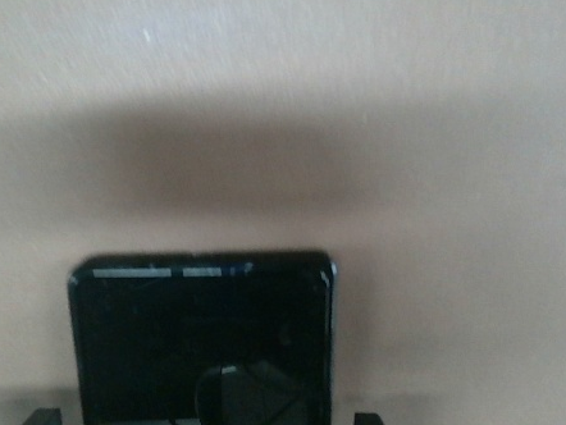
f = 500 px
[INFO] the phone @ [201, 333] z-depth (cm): 13.3
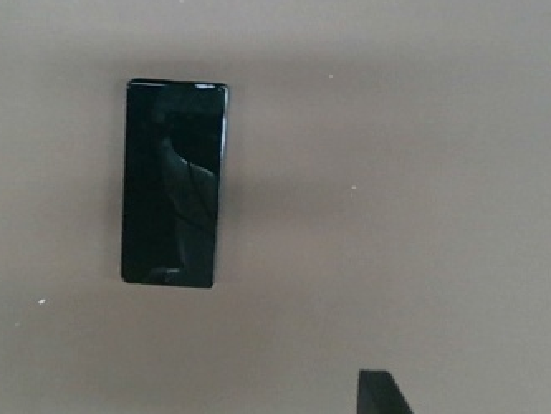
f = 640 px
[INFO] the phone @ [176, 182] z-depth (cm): 46.3
